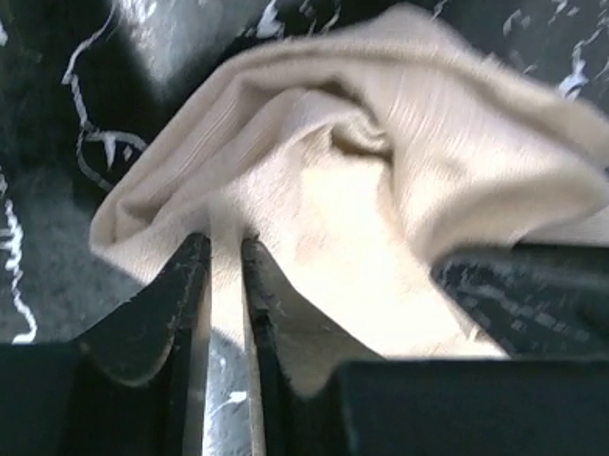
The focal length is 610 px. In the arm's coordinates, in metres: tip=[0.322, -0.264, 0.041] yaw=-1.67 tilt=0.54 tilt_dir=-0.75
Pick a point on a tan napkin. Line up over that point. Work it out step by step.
Tan napkin: pixel (371, 145)
Going straight down, the gripper lands at: (225, 246)
Gap right in the picture: about 0.040 m
Gap up in the picture: about 0.021 m
Picture right, in the arm's axes = (cos(yaw), sin(yaw)) = (cos(-1.67), sin(-1.67)) = (-0.099, -0.995)
Picture up, in the arm's axes = (-sin(yaw), cos(yaw)) = (0.995, -0.099)
Move = gap right * picture right + gap up * picture up = 0.040 * (-0.099, -0.995) + 0.021 * (0.995, -0.099) = (0.017, -0.042) m
Goal = tip + move = (0.322, -0.264) + (0.017, -0.042) = (0.339, -0.306) m
Distance to move = sqrt(0.017^2 + (-0.042)^2) = 0.045 m
Lined up before moving (within 0.02 m)? 0.045 >= 0.02, so no
